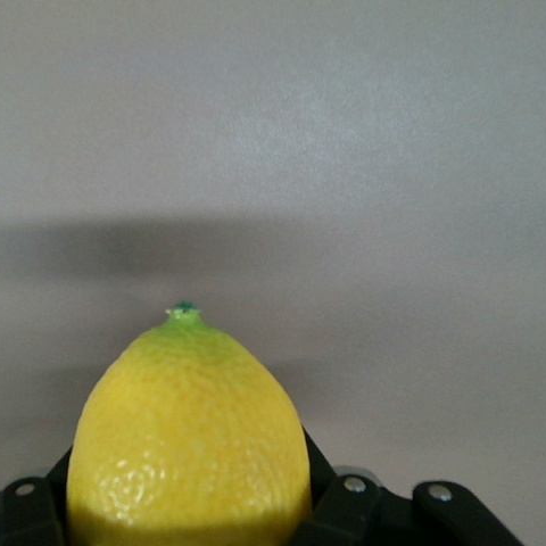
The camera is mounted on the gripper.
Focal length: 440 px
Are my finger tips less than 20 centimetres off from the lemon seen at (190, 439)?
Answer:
yes
